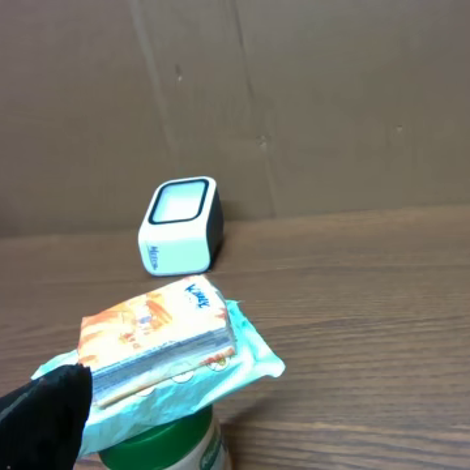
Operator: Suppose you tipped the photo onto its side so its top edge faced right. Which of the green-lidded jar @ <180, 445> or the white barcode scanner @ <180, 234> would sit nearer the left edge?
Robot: the green-lidded jar
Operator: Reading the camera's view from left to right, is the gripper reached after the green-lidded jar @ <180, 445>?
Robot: yes
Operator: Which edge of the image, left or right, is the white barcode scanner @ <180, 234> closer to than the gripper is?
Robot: left
